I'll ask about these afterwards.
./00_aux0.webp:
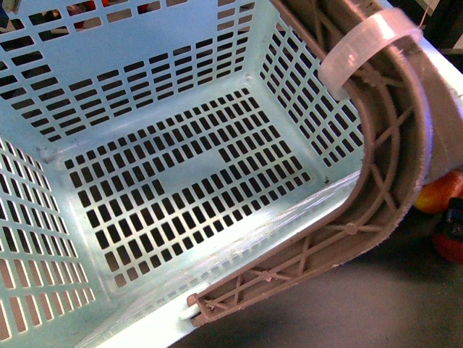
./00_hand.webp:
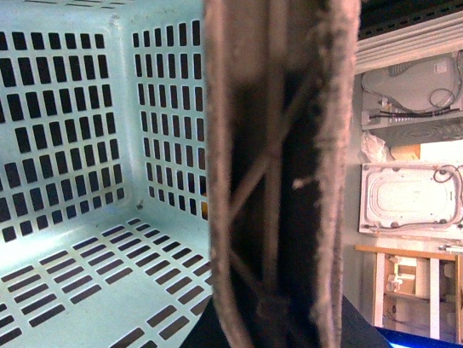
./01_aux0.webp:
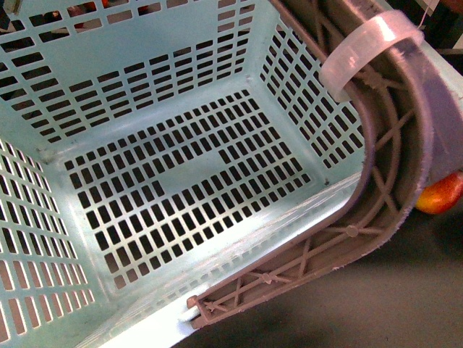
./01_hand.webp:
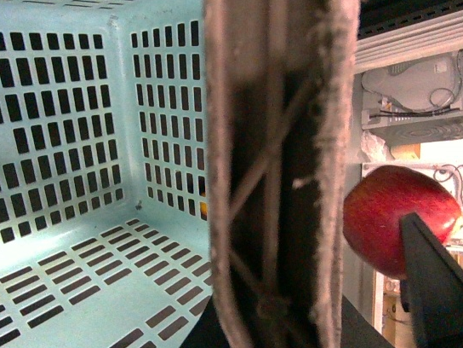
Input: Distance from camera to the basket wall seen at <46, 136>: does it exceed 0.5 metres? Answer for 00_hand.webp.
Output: nope
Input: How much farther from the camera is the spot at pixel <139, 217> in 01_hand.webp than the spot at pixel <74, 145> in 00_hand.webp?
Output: 0.054 metres
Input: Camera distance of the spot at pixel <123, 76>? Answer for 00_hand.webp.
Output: 0.326 metres
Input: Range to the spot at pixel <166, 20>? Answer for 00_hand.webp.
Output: 0.276 metres
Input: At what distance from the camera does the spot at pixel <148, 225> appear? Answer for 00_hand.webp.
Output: 0.353 metres
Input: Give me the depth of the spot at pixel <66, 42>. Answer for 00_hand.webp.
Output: 0.283 metres
